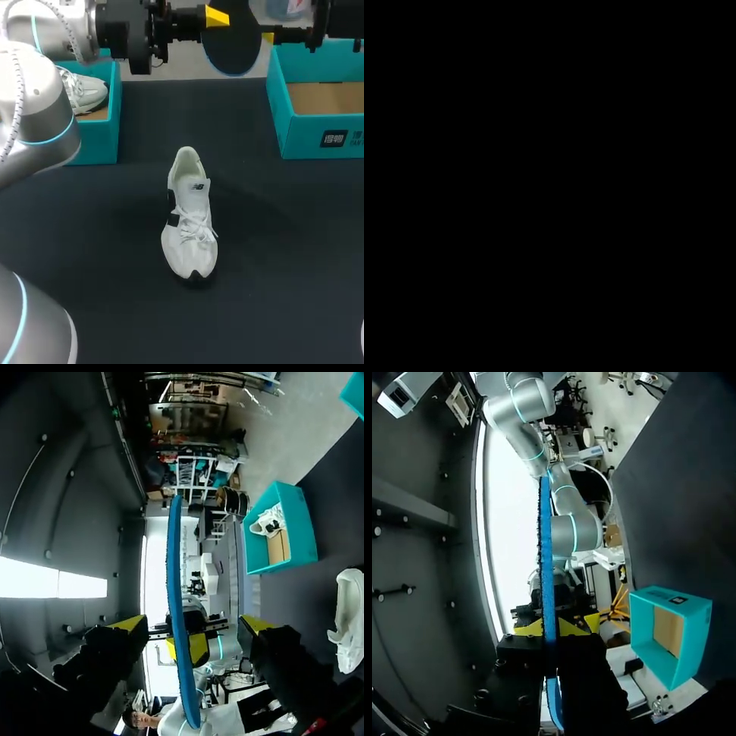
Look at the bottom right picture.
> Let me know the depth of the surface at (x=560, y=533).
15.1 inches
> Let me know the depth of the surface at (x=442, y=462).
100.5 inches
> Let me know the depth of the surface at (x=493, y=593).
120.3 inches
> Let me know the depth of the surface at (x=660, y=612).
22.8 inches
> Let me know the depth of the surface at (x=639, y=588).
30.8 inches
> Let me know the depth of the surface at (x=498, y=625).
110.5 inches
